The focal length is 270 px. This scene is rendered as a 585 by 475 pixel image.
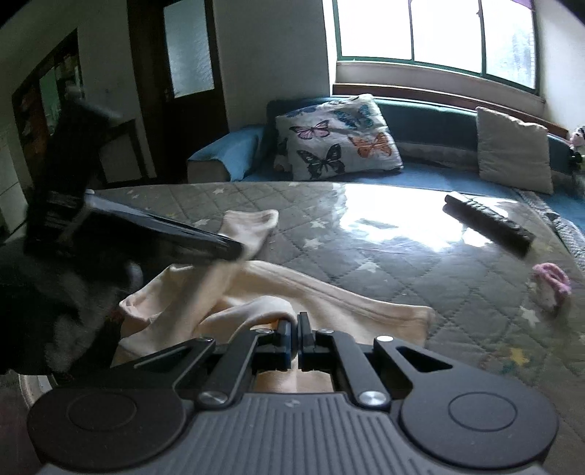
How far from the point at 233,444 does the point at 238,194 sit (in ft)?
1.484

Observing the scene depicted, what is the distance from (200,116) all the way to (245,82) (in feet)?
1.895

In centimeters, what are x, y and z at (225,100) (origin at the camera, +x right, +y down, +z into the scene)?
(-49.7, -113.0, 174.3)

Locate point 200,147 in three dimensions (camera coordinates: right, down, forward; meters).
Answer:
(-0.802, -0.926, 2.153)

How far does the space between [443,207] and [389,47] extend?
2311 mm

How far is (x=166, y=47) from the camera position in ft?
5.650

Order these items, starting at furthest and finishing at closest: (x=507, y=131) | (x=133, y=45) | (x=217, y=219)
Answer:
1. (x=133, y=45)
2. (x=507, y=131)
3. (x=217, y=219)

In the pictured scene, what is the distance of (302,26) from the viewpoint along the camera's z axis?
1.307 m

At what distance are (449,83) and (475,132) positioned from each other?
2.635 ft

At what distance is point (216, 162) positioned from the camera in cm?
116.9

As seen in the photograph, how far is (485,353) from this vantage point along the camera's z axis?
181mm

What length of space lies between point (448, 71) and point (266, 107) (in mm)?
1607

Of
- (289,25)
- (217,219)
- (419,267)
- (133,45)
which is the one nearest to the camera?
(419,267)

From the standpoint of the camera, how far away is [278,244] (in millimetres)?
333

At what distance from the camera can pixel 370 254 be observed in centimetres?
30.4

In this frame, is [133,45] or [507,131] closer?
[507,131]

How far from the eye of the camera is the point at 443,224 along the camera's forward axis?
0.342m

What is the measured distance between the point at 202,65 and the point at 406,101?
5.889ft

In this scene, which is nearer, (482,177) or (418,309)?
(418,309)

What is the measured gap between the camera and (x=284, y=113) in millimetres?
1564

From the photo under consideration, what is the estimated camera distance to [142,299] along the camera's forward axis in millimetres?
237

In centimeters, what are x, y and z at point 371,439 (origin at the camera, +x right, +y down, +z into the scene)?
(1.6, 3.7, 4.3)

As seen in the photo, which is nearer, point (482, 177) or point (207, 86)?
point (482, 177)
